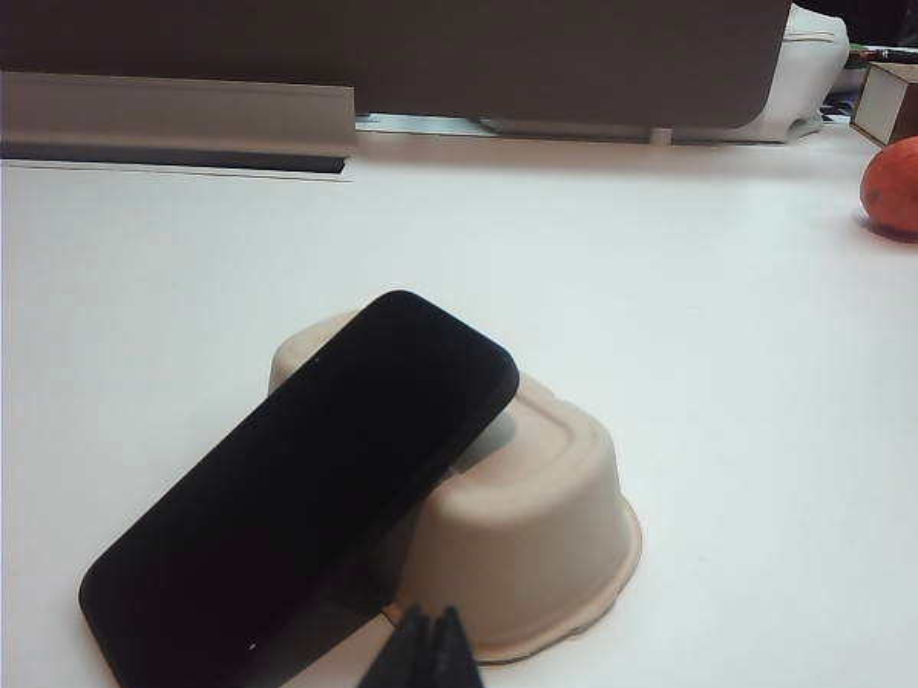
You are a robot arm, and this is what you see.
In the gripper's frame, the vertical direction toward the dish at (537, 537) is down.
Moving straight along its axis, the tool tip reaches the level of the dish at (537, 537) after 107 mm.
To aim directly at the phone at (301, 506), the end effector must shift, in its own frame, down.
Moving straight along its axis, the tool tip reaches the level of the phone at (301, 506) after 112 mm.
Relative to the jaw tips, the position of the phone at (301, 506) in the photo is higher.
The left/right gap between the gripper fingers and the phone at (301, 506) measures 60 mm to the left.
